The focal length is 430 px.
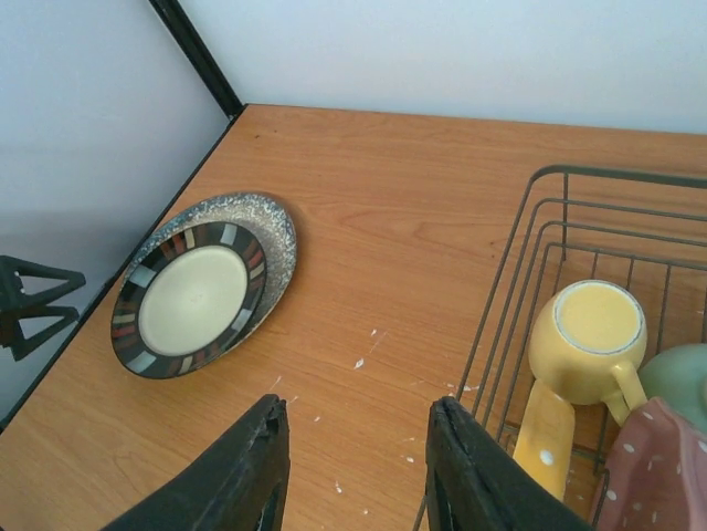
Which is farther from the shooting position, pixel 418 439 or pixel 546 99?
pixel 546 99

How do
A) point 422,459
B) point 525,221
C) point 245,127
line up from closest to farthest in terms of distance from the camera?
point 422,459 → point 525,221 → point 245,127

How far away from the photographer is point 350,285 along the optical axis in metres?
0.520

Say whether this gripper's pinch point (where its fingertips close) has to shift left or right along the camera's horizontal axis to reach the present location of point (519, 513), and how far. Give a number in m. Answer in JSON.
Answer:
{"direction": "right", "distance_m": 0.019}

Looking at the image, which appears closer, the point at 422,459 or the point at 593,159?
the point at 422,459

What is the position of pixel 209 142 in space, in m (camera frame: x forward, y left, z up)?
(0.842, 0.281, 0.237)

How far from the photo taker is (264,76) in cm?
74.4

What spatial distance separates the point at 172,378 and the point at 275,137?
1.357ft

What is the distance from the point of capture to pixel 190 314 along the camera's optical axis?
54.8 cm

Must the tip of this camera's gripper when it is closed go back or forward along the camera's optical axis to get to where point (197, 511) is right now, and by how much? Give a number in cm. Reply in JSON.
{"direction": "back", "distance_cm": 4.4}

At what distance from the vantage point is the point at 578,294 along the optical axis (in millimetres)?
309

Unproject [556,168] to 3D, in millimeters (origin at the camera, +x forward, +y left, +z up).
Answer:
(384, -182, 85)

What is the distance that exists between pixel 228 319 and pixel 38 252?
33.8 centimetres

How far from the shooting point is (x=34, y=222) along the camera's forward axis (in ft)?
2.015

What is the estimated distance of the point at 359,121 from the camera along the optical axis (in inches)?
26.78

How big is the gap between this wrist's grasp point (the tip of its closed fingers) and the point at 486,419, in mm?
339

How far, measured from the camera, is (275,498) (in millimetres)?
85

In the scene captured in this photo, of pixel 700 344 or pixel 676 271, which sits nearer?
pixel 700 344

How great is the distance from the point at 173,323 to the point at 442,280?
0.339 m

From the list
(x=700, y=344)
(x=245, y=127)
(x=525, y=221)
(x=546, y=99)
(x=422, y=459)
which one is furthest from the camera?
(x=245, y=127)

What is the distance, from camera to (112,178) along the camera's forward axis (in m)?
0.695

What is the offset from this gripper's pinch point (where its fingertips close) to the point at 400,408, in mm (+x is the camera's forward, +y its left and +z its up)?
(330, -45, -110)

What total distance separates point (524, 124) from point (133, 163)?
2.017 ft

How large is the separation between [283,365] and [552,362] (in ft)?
0.947

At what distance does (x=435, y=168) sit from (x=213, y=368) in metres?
0.381

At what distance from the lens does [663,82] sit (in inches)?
18.13

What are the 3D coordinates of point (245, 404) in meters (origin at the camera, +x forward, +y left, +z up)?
(0.479, 0.119, -0.156)
